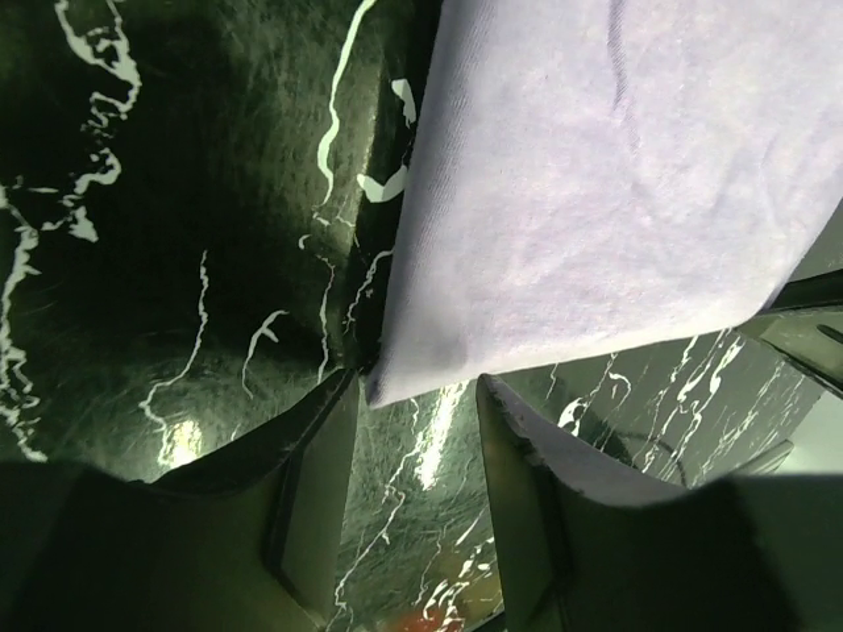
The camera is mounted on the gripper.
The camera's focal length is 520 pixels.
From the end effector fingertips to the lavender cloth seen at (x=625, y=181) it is 0.092 metres.
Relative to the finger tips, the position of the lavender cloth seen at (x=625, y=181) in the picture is higher.
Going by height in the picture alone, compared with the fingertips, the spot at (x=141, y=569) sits lower.
